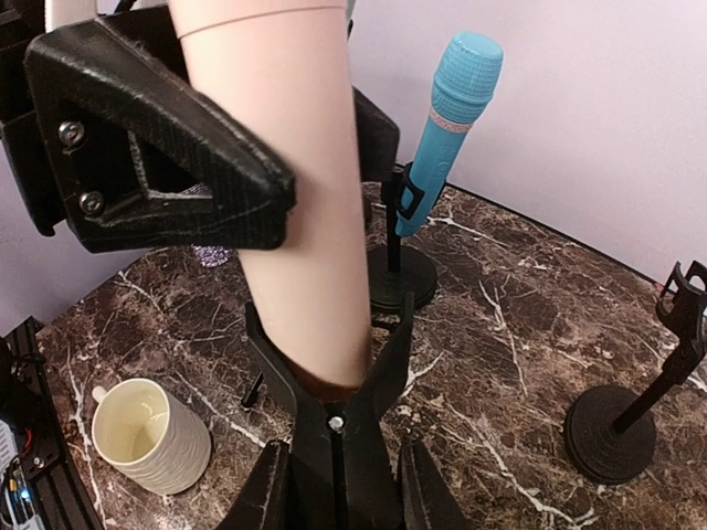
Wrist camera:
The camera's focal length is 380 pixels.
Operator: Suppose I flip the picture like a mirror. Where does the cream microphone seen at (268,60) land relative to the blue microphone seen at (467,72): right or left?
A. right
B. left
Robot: A
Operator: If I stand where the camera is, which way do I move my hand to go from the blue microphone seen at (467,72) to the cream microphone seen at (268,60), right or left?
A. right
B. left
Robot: B
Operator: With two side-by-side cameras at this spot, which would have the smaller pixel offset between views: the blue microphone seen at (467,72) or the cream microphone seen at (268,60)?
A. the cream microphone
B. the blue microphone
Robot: B
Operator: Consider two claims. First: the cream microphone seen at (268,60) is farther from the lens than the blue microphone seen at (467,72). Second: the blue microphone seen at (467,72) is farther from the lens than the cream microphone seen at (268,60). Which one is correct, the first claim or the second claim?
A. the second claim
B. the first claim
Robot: A
